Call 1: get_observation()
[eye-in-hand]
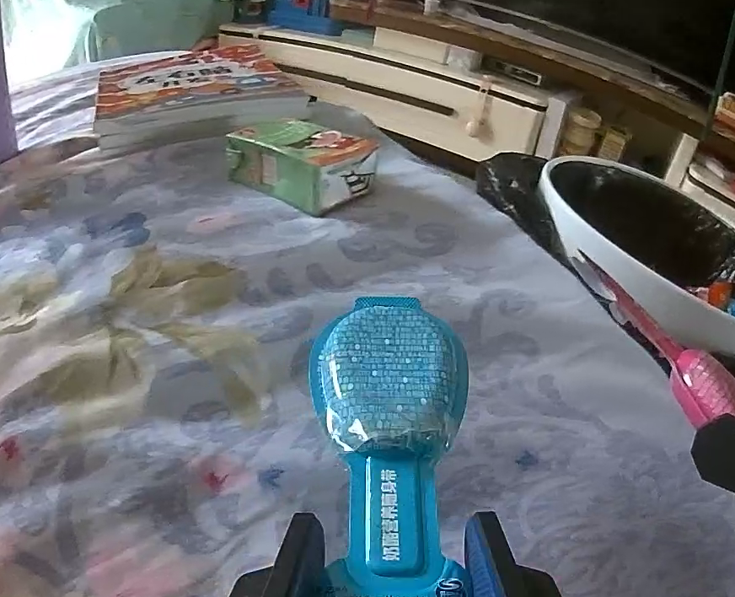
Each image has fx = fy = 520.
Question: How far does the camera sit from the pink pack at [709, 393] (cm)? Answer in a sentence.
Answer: Its depth is about 11.9 cm.

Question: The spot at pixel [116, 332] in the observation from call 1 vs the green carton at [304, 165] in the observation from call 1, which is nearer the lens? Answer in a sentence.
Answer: The spot at pixel [116, 332] in the observation from call 1 sits closer.

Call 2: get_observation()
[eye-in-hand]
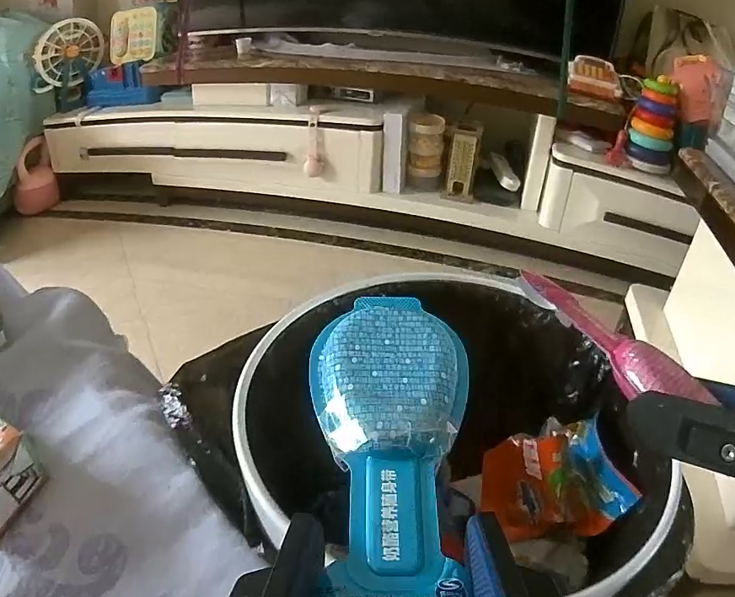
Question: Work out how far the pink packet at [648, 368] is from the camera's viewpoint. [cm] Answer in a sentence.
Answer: The pink packet at [648, 368] sits about 15.4 cm away.

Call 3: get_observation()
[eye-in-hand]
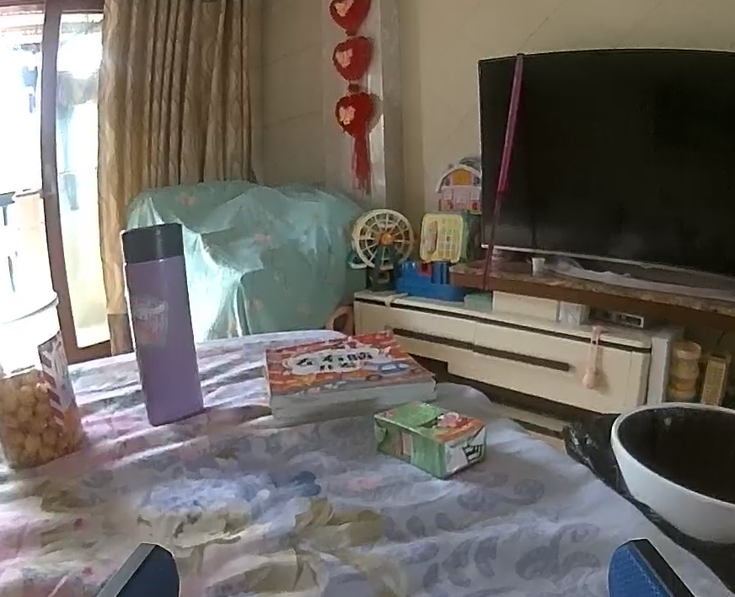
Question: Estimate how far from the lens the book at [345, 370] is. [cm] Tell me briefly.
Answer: Maybe 52.6 cm.

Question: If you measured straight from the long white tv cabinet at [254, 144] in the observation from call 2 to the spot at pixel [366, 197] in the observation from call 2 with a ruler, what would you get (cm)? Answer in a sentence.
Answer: It's about 32.5 cm.

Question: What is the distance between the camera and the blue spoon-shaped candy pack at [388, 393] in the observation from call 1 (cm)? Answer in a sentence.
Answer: I'd say 12.9 cm.

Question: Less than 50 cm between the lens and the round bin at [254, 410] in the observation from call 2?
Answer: Yes.

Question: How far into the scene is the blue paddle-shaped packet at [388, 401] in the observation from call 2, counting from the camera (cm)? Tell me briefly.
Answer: Close to 13.0 cm.

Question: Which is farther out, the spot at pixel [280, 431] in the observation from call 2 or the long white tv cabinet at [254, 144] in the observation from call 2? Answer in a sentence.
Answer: That's the long white tv cabinet at [254, 144] in the observation from call 2.

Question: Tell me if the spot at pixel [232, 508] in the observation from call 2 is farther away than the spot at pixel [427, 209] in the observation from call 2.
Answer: No.

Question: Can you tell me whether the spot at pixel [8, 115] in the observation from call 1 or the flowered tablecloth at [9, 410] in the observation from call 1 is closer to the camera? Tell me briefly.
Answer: The flowered tablecloth at [9, 410] in the observation from call 1.

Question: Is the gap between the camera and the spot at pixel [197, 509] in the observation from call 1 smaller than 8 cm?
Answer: No.

